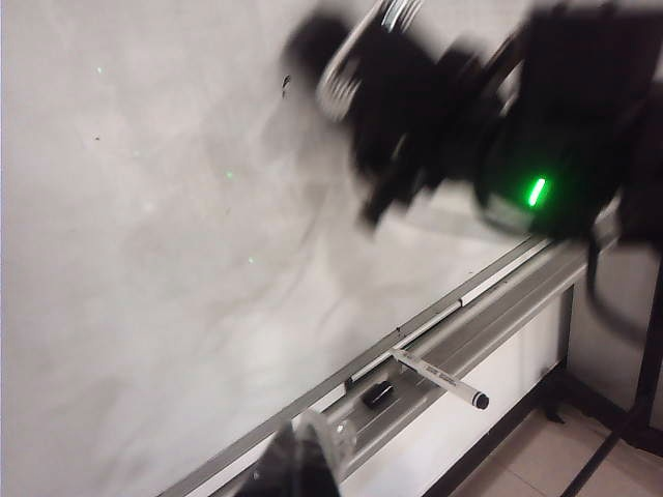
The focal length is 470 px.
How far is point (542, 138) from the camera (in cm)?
23.5
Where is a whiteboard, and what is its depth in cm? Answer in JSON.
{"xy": [194, 276], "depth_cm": 34.5}
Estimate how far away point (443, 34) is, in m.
0.429
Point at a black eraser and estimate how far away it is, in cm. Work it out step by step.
Position in the image: (378, 392)
Opposite edges: (366, 405), (388, 382)
Span in pixels = √((388 - 366)² + (405 - 382)²) = 32 px
Real span ≈ 3.5 cm
Distance = focal length · real span / span in pixels = 470 · 3.5 / 32 = 51.4 cm
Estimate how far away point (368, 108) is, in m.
0.311
